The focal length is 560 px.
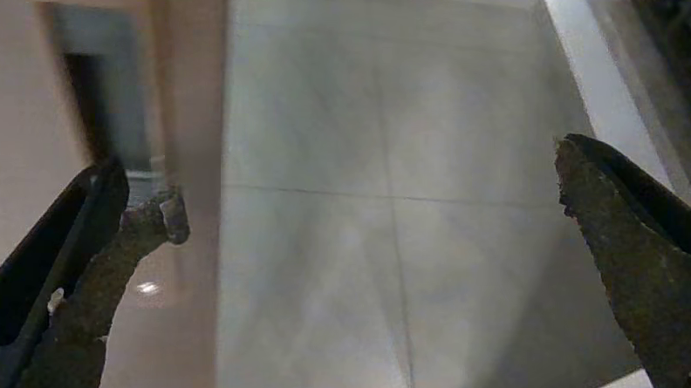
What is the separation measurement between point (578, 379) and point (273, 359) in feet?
2.143

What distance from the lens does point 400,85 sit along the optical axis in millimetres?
1561

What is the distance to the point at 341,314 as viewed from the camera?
3.975ft

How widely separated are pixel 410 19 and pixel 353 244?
2.548 ft

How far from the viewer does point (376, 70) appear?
1576 millimetres

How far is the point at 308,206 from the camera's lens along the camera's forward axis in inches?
51.99

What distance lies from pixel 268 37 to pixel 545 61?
0.836 m

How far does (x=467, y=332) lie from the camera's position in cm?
124.4

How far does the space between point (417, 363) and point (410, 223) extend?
1.069ft

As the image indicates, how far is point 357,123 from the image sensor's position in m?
1.468

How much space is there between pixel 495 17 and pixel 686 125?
25.78 inches

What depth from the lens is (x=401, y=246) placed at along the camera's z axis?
4.316 feet

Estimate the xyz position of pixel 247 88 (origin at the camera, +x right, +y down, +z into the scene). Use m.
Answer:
(-0.264, -0.280, 1.462)

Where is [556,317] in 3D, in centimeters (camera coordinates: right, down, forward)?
(47.0, 27.8, 130.2)

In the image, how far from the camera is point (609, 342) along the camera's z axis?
1295 mm

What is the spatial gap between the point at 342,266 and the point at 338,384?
256 millimetres

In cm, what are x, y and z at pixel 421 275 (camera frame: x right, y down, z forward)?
(16.8, 18.4, 129.1)

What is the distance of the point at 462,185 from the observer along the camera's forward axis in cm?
143.6
